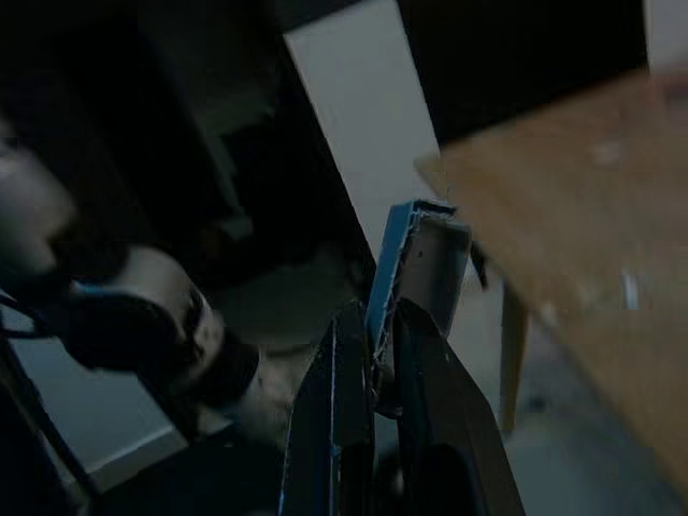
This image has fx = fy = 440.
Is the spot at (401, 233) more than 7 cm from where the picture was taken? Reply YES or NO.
YES
